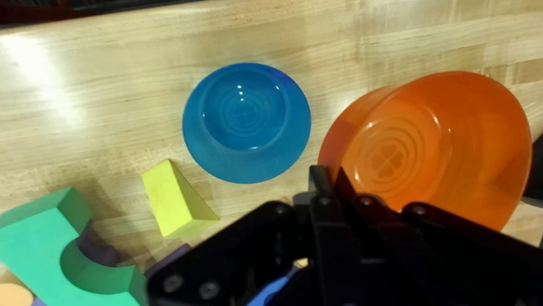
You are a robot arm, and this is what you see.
is the yellow wedge over 120 millimetres wide
(yes/no) -> no
is the blue bowl at pixel 245,123 over 91 millimetres wide
(yes/no) -> yes
What's the end-to-end length of the yellow wedge? Roughly is fine. Say it as you would aloud. -> ninety-three millimetres
How far does the blue bowl at pixel 245,123 lie from the point of view of this shot? Roughly is fine. Say it as you would aloud. -> three hundred thirty-one millimetres
How far does the yellow wedge at pixel 169,199 sit from the blue bowl at pixel 245,123? Roughly is fine. Say it as you would aloud. -> one hundred fourteen millimetres
